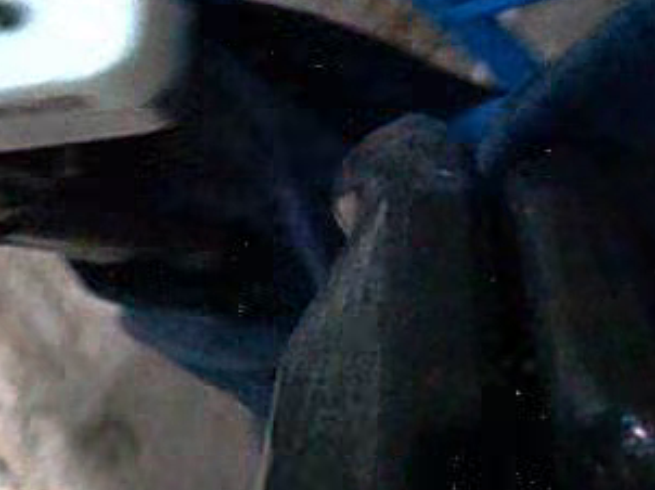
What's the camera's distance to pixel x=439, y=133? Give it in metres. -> 0.085 metres
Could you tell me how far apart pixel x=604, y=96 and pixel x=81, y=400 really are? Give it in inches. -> 37.2 inches
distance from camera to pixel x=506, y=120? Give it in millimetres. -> 82 millimetres
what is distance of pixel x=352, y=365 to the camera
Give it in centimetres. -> 6.3 centimetres
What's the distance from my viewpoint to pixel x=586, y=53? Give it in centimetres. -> 7.8 centimetres
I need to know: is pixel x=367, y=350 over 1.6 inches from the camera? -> yep
